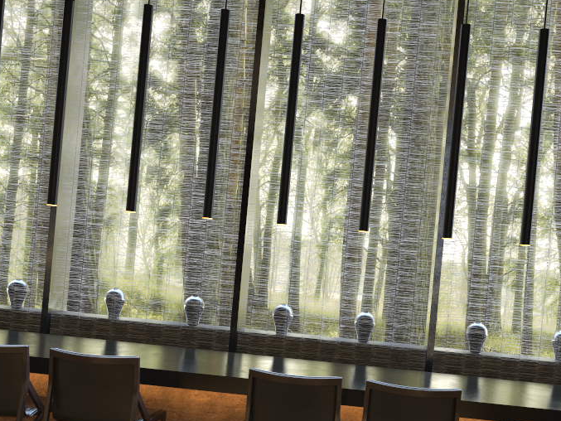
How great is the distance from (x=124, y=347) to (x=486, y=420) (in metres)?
2.36

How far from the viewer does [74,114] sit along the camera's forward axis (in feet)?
19.5

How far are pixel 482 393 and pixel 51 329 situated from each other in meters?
3.44

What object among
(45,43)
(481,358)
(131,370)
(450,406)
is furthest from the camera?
(45,43)

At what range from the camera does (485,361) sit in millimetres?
5359

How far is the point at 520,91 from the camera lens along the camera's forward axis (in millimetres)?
5488

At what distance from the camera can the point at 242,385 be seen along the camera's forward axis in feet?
13.1

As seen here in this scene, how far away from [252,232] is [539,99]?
99.9 inches

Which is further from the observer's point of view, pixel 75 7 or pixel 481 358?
pixel 75 7

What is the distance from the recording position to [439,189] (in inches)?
222

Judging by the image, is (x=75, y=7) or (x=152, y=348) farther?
(x=75, y=7)

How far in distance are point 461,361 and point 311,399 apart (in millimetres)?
2245

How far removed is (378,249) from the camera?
18.2 ft

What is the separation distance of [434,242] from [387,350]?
35.3 inches

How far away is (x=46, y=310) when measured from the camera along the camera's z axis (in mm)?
5788

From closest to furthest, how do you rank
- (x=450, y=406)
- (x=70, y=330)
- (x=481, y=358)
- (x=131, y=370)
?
1. (x=450, y=406)
2. (x=131, y=370)
3. (x=481, y=358)
4. (x=70, y=330)

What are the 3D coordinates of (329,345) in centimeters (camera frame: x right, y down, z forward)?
(37, 104, 554)

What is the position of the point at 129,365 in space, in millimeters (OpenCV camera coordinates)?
(-749, 774, 3645)

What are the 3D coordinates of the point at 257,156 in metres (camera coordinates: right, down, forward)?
(-0.18, -0.41, 5.72)

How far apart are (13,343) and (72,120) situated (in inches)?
82.2

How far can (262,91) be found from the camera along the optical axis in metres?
5.89

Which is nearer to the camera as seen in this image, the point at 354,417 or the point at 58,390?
the point at 58,390

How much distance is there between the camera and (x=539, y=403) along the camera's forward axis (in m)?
3.93
